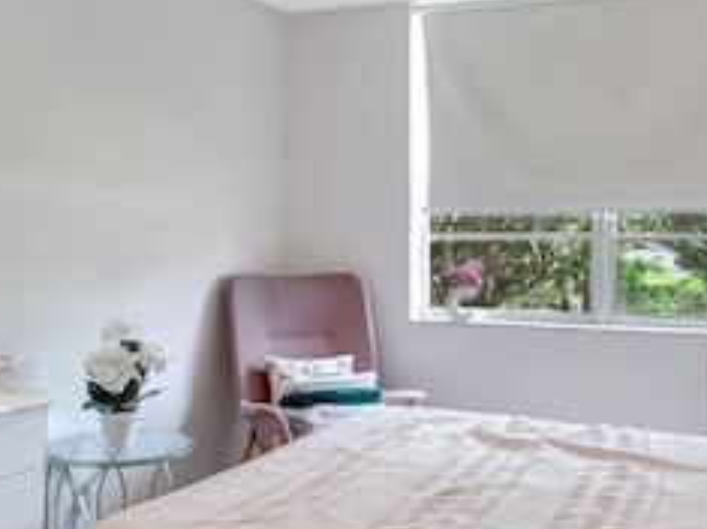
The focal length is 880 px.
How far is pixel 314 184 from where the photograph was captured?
4.95 meters

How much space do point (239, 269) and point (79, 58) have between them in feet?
4.85

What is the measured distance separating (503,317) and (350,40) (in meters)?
1.73

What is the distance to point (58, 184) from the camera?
344 centimetres

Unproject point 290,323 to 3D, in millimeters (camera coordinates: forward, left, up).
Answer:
(4575, 316, -285)

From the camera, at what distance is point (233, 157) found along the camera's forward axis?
4.54m

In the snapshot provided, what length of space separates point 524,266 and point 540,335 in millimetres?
407

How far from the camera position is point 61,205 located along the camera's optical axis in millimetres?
3464

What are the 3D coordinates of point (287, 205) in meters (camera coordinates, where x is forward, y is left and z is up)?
(5.02, 0.37, 0.35)

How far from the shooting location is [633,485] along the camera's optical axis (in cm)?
228

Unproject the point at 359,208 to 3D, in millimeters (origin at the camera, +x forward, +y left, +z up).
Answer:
(4824, -41, 321)

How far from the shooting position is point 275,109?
490 cm

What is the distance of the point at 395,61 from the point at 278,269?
1.33 metres

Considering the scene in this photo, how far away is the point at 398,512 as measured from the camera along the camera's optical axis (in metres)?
2.07

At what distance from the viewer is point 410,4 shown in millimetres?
4656

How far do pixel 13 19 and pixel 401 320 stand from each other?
245 cm

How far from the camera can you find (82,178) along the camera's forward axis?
3559 millimetres

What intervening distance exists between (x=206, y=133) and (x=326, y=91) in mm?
877
